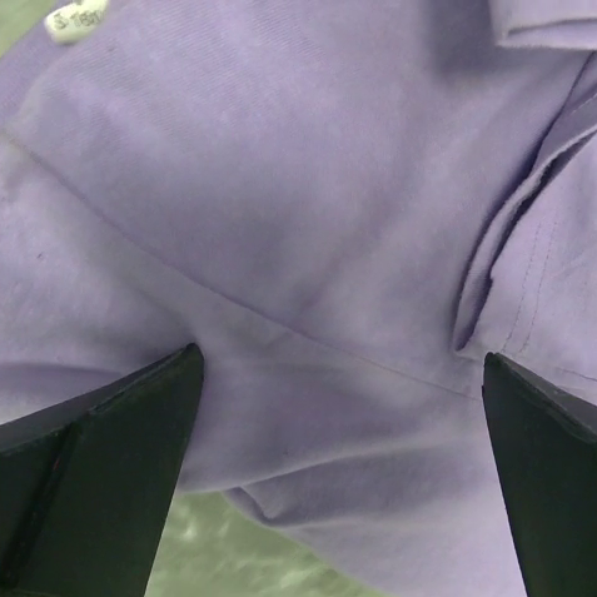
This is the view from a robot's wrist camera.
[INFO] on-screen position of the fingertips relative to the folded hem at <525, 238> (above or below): Below
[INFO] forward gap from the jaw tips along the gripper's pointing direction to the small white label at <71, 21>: 4.3 cm
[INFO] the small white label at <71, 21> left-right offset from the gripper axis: Left by 6.3 cm
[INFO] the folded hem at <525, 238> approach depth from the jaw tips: 3.5 cm
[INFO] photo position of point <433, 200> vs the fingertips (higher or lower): Higher
